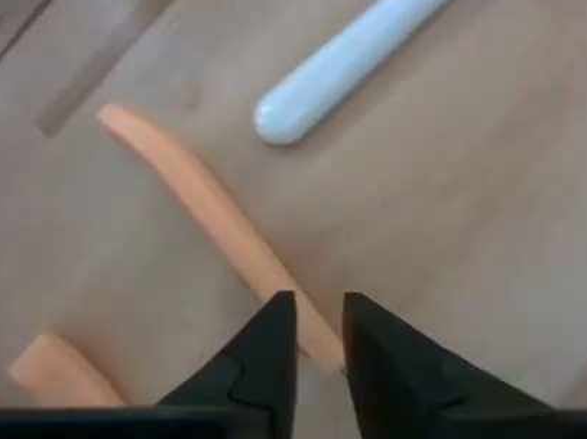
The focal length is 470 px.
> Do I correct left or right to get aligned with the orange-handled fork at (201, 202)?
Left
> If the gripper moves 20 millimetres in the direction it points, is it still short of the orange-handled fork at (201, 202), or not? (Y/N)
Y
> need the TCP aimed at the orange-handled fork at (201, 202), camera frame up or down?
Up
